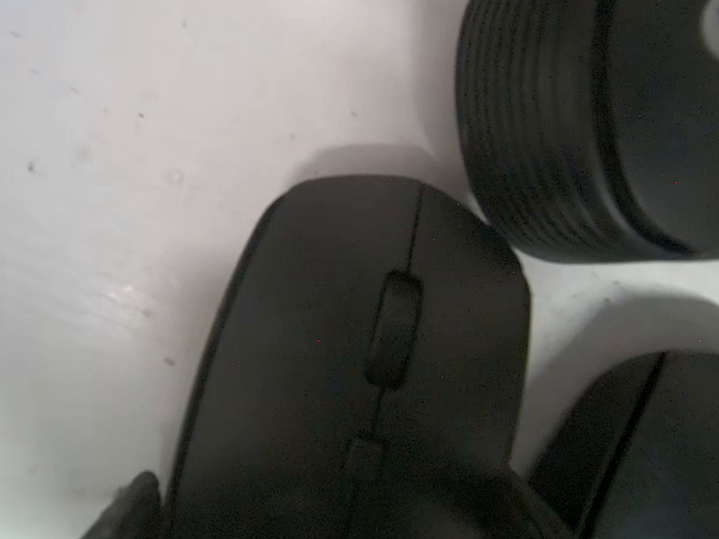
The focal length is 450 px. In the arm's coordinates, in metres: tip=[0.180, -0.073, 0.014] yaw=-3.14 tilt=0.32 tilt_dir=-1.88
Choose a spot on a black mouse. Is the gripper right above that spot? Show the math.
Black mouse: pixel (687, 470)
Going straight down, the gripper lands at: (320, 473)
Gap right in the image ≈ 0.066 m
Gap up in the image ≈ 0.011 m
Image right, in the arm's axes = (cos(yaw), sin(yaw)) = (cos(-3.14), sin(-3.14)) = (-1.000, -0.002)
Image up, in the arm's axes = (-sin(yaw), cos(yaw)) = (0.002, -1.000)
Move = gap right × image right + gap up × image up = 0.066 × (-1.000, -0.002) + 0.011 × (0.002, -1.000) = (-0.066, -0.011) m
Goal = tip + move = (0.180, -0.073) + (-0.066, -0.011) = (0.114, -0.084) m
Distance to move = √((-0.066)² + (-0.011)²) = 0.067 m
Lined up (within 0.02 m)? 0.067 ≥ 0.02, so no
